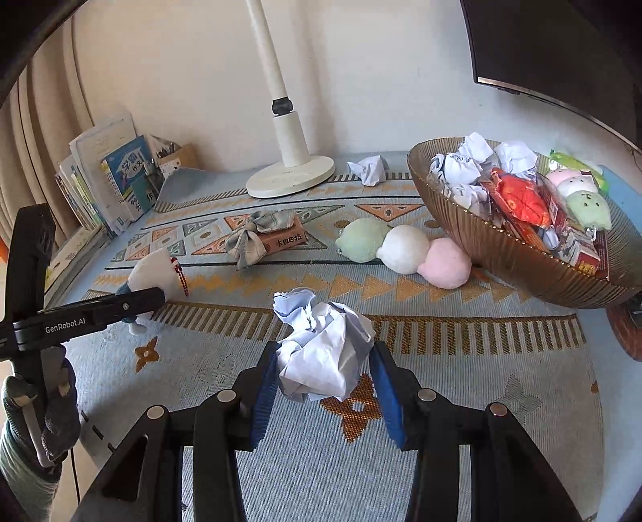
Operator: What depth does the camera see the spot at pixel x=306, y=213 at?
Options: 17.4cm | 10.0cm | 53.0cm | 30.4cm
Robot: 30.4cm
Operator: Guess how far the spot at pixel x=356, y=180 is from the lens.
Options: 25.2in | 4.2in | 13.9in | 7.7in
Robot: 13.9in
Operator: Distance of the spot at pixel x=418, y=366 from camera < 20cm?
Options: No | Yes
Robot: Yes
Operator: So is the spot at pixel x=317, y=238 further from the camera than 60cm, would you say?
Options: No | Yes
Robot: No
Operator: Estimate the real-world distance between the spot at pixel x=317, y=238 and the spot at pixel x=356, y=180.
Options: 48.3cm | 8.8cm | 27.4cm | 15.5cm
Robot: 15.5cm
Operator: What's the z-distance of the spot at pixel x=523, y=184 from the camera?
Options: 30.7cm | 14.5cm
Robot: 14.5cm
